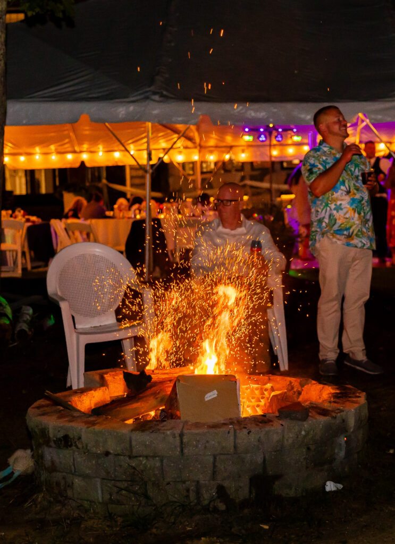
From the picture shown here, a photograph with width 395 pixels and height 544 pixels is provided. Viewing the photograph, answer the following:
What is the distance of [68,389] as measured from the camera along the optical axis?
5.71m

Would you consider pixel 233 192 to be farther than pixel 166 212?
No

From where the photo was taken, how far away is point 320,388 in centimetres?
417

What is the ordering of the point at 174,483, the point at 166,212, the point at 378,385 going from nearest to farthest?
the point at 174,483, the point at 378,385, the point at 166,212

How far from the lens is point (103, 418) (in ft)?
11.7

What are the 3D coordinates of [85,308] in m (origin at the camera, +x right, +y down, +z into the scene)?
(-0.96, 0.32, 5.93)

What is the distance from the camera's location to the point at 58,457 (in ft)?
11.5

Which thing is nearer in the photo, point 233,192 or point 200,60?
point 233,192

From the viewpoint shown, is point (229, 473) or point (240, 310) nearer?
point (229, 473)

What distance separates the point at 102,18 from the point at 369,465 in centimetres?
803

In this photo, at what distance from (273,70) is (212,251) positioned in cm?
352

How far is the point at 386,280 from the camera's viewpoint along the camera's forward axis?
11.2m

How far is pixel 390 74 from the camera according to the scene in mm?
8484

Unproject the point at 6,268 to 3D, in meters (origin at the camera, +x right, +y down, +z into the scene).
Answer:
(-3.09, -0.06, 11.20)

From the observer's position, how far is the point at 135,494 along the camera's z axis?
3340 millimetres

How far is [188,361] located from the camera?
590 cm

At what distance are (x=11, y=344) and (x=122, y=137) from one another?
250 inches

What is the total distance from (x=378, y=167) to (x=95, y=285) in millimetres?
9570

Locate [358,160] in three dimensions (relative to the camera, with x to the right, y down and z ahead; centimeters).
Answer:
(132, -92, 570)

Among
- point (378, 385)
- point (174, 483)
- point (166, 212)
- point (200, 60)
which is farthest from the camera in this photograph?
point (166, 212)

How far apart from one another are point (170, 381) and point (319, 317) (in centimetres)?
203

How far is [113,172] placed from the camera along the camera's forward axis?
2666 centimetres

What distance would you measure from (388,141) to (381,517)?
330 inches
